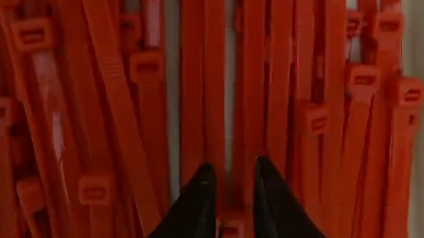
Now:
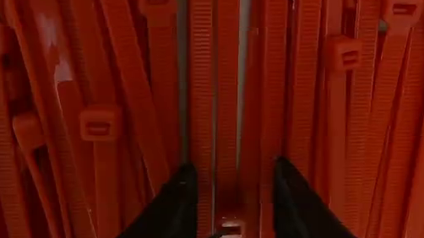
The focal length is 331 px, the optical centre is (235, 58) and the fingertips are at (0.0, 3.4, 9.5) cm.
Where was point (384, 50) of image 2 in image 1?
[350, 115]
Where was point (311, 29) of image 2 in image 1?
[284, 98]
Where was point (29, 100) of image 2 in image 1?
[33, 165]
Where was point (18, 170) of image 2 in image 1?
[19, 232]
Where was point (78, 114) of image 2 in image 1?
[77, 179]
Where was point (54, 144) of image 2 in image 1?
[54, 206]
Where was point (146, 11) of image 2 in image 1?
[137, 80]
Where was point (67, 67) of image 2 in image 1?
[68, 136]
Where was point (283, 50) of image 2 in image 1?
[260, 116]
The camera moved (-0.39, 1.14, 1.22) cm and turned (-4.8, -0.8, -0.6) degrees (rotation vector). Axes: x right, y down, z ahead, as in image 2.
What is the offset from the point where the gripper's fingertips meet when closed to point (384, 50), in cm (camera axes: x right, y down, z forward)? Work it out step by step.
Match in image 1: (350, 115)
Lens distortion: small
Corrected for the turn = (350, 115) rotated by (4.8, 0.8, 0.6) degrees = (353, 88)
Parallax in y = 88 - 50 = 38 px
Pixels from centre = 88 - 58 = 30 px
Depth = (focal length * move down - pixels from centre * move ahead) / parallax = (331 * 1.14 - 30 * 1.22) / 38 = (377.34 - 36.6) / 38 = 340.74 / 38 = 9.0 cm
Right of the camera = (x - centre x) * depth / focal length = (384 - 235) * 9.0 / 331 = 4.1 cm
Down from the camera = (y - centre y) * depth / focal length = (50 - 58) * 9.0 / 331 = -0.2 cm
Offset = (right, down, depth) - fingertips = (4.1, -0.2, 9.0) - (0.0, 3.4, 9.5) = (4.1, -3.6, -0.5) cm
If I closed now, would that point be between the fingertips? no
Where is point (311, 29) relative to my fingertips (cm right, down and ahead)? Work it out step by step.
Match in image 1: (284, 98)
Lens distortion: small
Corrected for the turn = (284, 98) rotated by (4.8, 0.8, 0.6) degrees = (288, 71)
Parallax in y = 71 - 29 = 42 px
Pixels from centre = 71 - 58 = 13 px
Depth = (focal length * move down - pixels from centre * move ahead) / parallax = (331 * 1.14 - 13 * 1.22) / 42 = (377.34 - 15.86) / 42 = 361.48 / 42 = 8.6 cm
Right of the camera = (x - centre x) * depth / focal length = (311 - 235) * 8.6 / 331 = 2.0 cm
Down from the camera = (y - centre y) * depth / focal length = (29 - 58) * 8.6 / 331 = -0.8 cm
Offset = (right, down, depth) - fingertips = (2.0, -0.8, 8.6) - (0.0, 3.4, 9.5) = (2.0, -4.2, -0.9) cm
If I closed now, would that point be between the fingertips? no
